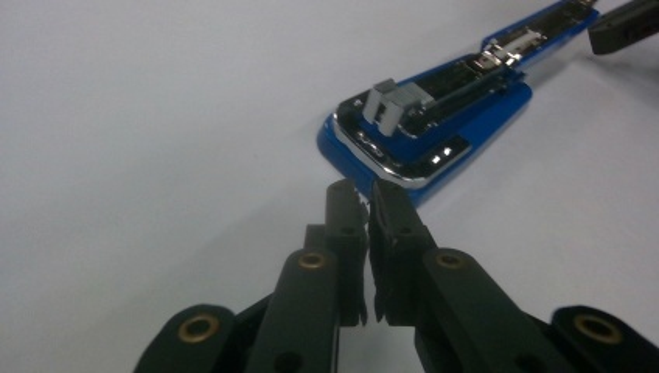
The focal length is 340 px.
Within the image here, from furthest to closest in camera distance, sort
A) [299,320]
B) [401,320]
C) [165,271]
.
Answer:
1. [165,271]
2. [401,320]
3. [299,320]

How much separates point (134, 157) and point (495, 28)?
263 millimetres

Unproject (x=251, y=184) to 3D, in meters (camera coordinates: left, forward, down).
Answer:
(0.032, 0.139, -0.001)

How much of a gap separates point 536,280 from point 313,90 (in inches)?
5.34

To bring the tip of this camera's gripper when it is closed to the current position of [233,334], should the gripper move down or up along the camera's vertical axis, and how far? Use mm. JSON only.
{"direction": "down", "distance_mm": 18}

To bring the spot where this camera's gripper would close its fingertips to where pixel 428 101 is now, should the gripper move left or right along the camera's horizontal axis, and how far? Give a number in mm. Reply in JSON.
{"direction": "right", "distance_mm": 31}

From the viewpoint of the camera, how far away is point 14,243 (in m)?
0.110

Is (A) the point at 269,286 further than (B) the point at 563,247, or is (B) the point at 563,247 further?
(B) the point at 563,247

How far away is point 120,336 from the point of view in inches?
3.94

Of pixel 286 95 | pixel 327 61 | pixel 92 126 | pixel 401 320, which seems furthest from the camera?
pixel 327 61

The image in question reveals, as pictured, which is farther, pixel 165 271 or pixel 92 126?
pixel 92 126

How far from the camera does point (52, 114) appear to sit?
0.141m

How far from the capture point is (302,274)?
0.220 feet

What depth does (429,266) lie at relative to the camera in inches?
2.68

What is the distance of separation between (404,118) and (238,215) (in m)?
0.075

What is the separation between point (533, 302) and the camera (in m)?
0.130

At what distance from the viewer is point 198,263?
0.117 m

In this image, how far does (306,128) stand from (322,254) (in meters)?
0.100

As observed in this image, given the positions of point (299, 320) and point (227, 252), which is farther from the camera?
point (227, 252)

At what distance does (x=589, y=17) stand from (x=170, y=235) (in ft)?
0.883

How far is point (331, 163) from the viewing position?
0.152 meters

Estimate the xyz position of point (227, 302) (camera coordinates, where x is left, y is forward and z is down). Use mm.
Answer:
(34, 111, 38)

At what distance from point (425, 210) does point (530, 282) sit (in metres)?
0.050

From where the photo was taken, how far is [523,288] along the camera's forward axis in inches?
5.23

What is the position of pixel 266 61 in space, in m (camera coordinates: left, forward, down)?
(0.035, 0.187, -0.070)

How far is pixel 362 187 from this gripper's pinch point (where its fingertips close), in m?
0.033

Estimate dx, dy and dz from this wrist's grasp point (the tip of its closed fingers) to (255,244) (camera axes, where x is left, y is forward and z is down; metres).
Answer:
(0.037, 0.011, 0.014)
